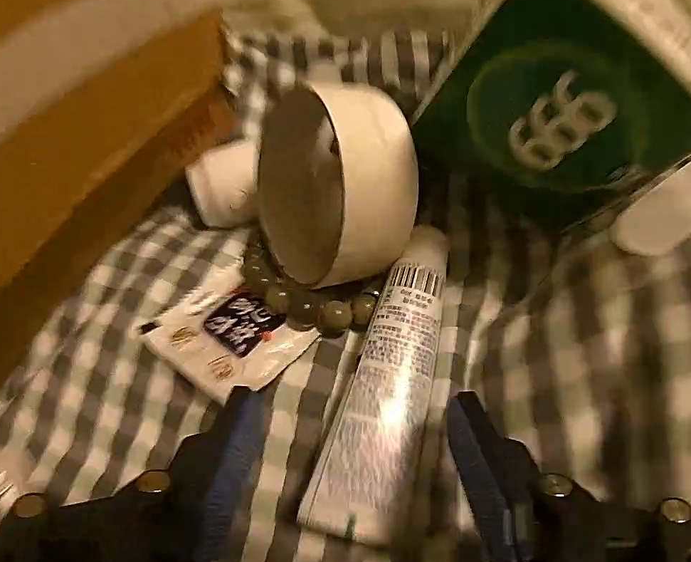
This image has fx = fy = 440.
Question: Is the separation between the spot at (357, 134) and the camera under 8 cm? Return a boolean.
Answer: False

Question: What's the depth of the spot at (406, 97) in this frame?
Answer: 22.1 cm

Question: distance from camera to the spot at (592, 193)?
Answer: 13.5 cm

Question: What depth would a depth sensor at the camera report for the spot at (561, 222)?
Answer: 15.5 cm

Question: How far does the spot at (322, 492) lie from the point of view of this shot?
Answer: 12.4 cm

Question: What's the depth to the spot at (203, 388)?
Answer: 15.1 cm

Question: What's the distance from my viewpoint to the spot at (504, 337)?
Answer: 14.1 cm

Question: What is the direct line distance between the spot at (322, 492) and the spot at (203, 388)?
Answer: 5.8 cm

